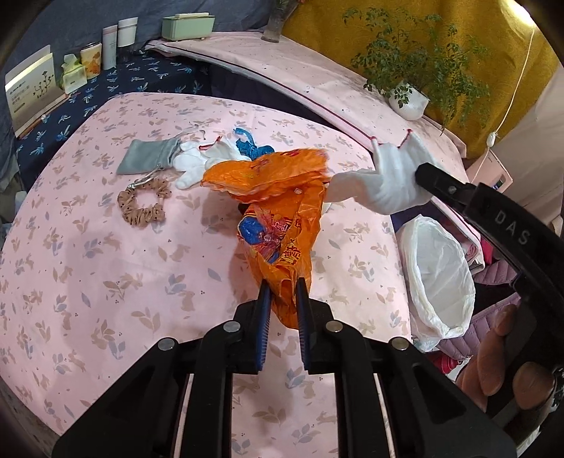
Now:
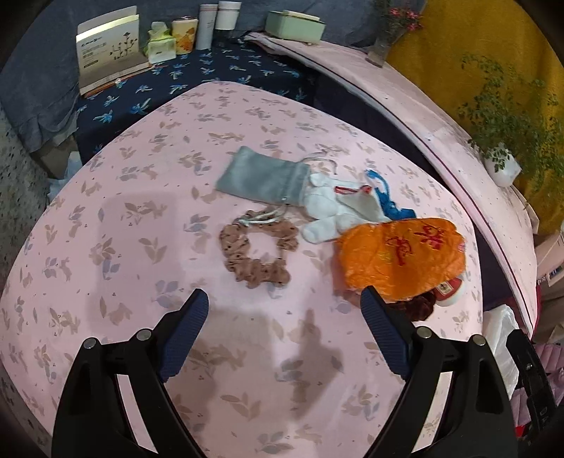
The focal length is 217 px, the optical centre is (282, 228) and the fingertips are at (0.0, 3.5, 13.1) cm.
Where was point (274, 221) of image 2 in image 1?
[150, 180]
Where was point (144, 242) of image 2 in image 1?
[76, 222]
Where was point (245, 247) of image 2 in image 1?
[132, 201]
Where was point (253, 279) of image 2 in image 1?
[138, 220]
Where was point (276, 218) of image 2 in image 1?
[151, 178]
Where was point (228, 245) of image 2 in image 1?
[122, 203]
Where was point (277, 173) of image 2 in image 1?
[156, 150]
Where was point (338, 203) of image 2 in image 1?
[203, 157]
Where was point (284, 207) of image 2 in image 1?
[161, 171]
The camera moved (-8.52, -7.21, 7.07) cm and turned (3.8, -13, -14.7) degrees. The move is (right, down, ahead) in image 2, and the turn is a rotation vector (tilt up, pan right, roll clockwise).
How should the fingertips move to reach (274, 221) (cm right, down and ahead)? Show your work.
In image 1: (150, 180)
Lens distortion: too large to triangulate
Depth by eye ≈ 21.6 cm
Right of the camera = (x - centre x) × depth / focal length = (274 - 282) × 21.6 / 217 = -0.8 cm
Down from the camera = (y - centre y) × depth / focal length = (221 - 228) × 21.6 / 217 = -0.7 cm
Offset = (right, down, depth) - fingertips = (-0.8, -0.7, 21.6) - (0.0, 3.5, 13.1) = (-0.8, -4.2, 8.5) cm
Would the fingertips close on that exact spot? no
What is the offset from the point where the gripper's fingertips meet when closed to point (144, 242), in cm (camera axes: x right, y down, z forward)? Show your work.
In image 1: (76, 222)
Lens distortion: too large to triangulate
Depth by eye ≈ 18.0 cm
Right of the camera ≈ -13.5 cm
Down from the camera ≈ 1.4 cm
Offset = (right, down, depth) - fingertips = (-13.5, 1.4, 18.0) - (0.0, 3.5, 13.1) = (-13.5, -2.1, 4.9) cm
Would the fingertips close on that exact spot? no
